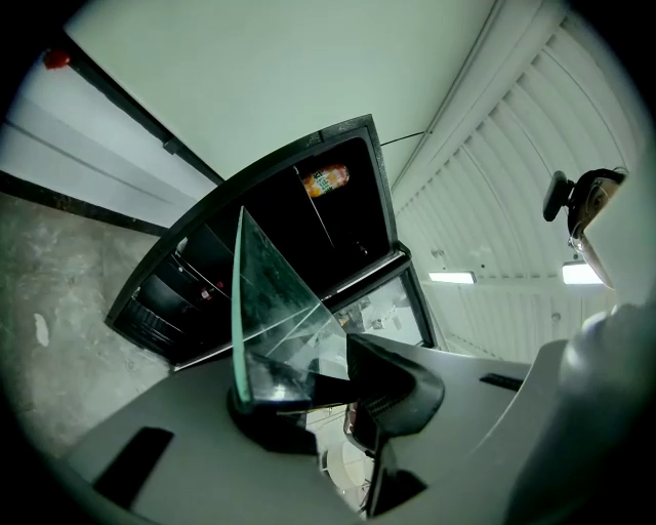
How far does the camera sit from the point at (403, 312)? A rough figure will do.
I'd say 18 in.

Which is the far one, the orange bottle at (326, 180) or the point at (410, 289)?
I think the point at (410, 289).

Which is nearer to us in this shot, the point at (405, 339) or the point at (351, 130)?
It's the point at (351, 130).

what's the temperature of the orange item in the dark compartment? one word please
unknown

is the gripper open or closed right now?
hard to tell

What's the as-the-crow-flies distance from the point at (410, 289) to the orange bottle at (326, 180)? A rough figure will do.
That's roughly 15 in.

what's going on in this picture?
a wide-angle, tilted view from a grey gripper shows a dark cabinet-like unit with an orange item inside, in a room with a ribbed white ceiling and bright lights.

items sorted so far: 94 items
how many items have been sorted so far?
94 items have been sorted so far.

